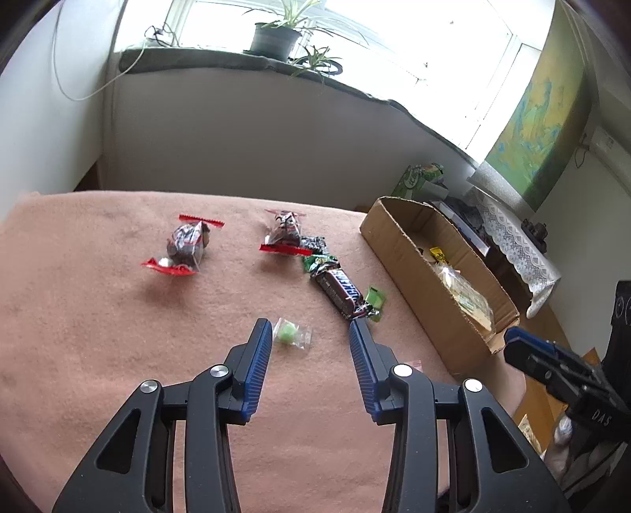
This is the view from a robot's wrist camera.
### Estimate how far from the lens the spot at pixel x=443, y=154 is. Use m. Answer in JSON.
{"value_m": 0.891}

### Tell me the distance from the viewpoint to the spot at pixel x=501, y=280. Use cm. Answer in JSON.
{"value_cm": 118.8}

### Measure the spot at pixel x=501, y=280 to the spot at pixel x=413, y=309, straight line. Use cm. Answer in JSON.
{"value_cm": 140.7}

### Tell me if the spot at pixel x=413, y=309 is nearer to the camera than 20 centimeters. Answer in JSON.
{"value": false}

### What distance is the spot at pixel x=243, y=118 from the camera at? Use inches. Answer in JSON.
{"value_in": 22.9}

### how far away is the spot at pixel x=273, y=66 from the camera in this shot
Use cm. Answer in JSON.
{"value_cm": 48.6}

